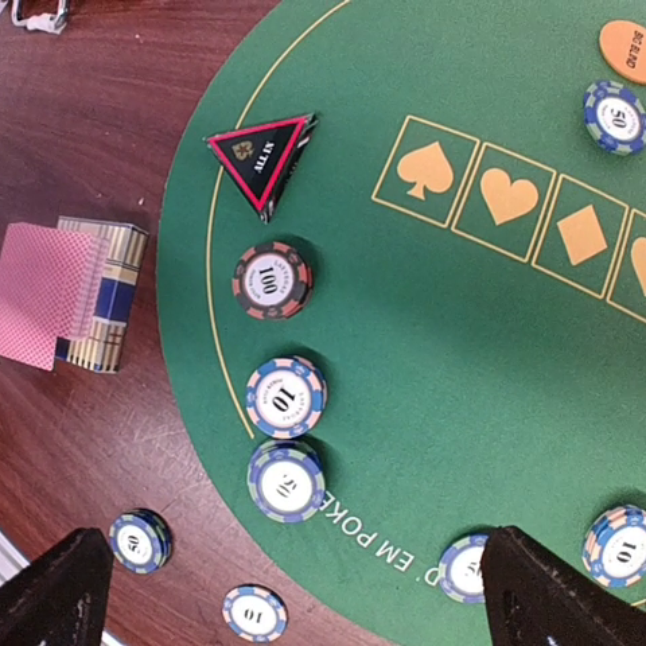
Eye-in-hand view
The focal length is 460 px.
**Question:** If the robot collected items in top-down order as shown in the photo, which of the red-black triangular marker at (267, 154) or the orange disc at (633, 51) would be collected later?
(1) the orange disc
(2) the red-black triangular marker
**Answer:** 2

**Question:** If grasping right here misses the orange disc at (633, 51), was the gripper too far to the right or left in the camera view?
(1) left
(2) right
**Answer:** 1

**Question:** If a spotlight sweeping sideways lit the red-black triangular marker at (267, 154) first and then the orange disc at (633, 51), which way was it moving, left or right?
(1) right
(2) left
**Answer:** 1

